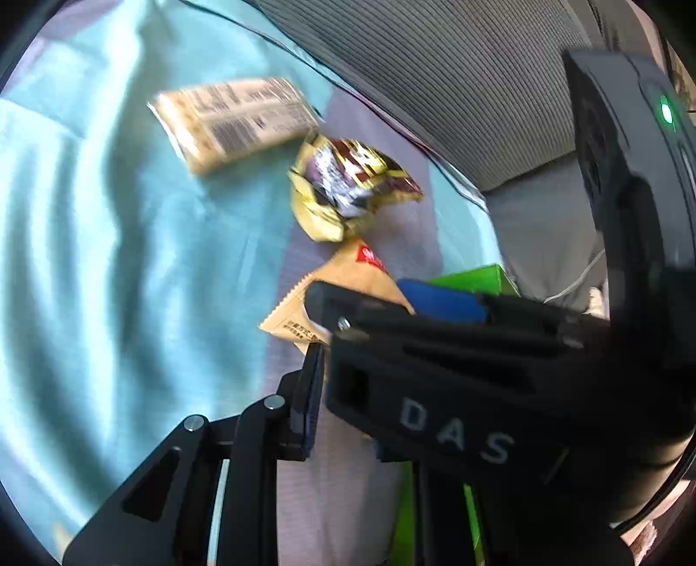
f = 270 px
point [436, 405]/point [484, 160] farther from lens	point [484, 160]
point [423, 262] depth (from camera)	9.2 inches
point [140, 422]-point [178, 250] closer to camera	point [140, 422]
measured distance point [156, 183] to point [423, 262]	8.3 inches
